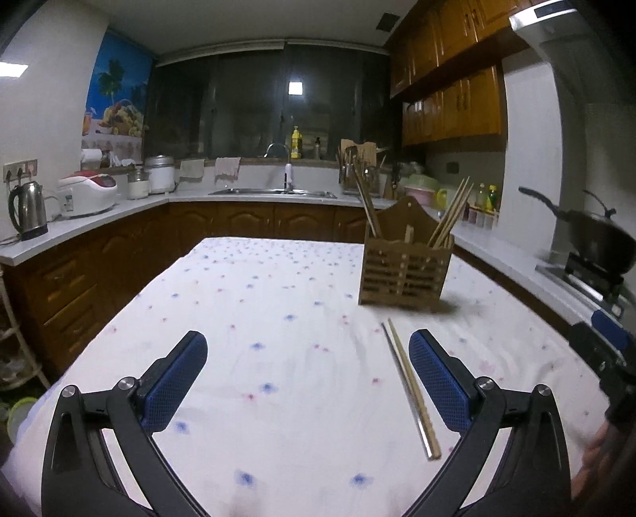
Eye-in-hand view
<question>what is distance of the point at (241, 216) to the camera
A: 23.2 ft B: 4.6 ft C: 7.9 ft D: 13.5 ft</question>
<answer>B: 4.6 ft</answer>
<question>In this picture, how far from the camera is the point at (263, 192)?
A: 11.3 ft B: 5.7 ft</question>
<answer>B: 5.7 ft</answer>
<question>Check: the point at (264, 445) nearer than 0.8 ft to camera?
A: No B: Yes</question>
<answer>B: Yes</answer>
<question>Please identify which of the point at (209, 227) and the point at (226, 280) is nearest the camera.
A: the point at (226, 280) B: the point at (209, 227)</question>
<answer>A: the point at (226, 280)</answer>
